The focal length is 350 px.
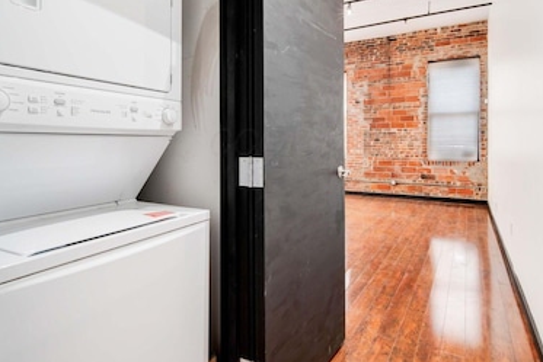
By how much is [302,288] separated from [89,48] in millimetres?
1316

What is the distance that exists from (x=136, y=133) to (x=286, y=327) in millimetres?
1027

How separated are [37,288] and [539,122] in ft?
7.91

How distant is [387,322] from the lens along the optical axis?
239 centimetres

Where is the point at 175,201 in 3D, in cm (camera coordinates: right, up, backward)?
(-44, -8, -171)

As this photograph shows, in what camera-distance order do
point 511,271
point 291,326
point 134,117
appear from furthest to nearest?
point 511,271, point 291,326, point 134,117

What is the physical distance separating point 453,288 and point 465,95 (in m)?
4.33

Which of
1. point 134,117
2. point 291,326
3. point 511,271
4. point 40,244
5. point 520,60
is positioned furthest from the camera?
point 511,271

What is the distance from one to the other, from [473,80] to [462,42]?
0.71 metres

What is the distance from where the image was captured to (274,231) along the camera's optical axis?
1.48m

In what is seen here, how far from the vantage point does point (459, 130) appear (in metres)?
5.95

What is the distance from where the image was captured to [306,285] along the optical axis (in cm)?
175

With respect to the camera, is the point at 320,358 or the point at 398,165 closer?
the point at 320,358

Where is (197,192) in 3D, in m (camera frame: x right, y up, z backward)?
(-0.32, -0.04, -1.63)

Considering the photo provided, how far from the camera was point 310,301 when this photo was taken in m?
1.79

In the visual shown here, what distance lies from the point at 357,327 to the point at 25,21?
2.32 meters

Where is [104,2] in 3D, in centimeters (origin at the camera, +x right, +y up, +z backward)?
(-57, 62, -119)

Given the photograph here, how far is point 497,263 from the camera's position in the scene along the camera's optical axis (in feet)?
10.7

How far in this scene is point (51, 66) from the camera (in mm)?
1068

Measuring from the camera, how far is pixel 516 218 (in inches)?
110

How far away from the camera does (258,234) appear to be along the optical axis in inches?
56.7

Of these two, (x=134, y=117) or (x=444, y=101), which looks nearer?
(x=134, y=117)

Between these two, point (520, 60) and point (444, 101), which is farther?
point (444, 101)
